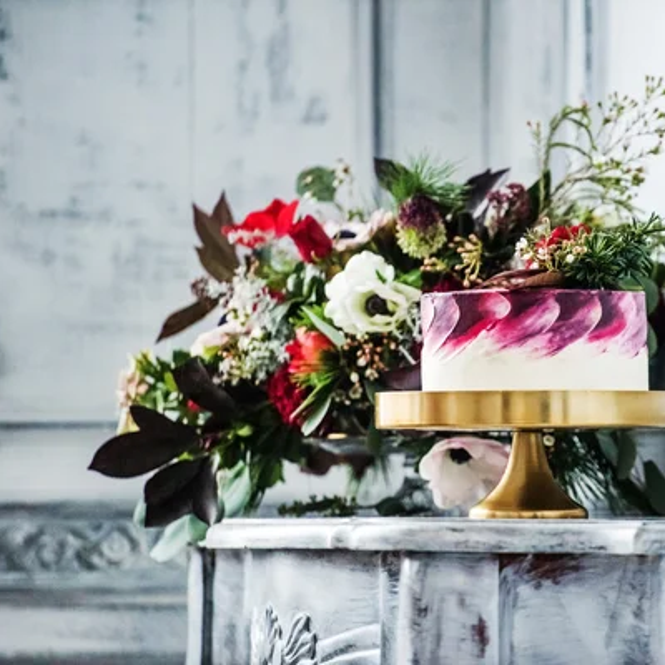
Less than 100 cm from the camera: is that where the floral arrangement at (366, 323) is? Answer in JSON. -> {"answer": false}
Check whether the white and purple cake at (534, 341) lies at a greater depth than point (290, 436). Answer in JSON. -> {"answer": false}
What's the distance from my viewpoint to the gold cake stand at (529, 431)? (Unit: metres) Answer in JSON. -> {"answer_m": 2.198}
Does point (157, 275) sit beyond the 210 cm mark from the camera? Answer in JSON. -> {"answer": true}
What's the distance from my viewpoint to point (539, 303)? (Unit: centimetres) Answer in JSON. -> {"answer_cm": 209.1}
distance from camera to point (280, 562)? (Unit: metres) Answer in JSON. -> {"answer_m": 2.152}
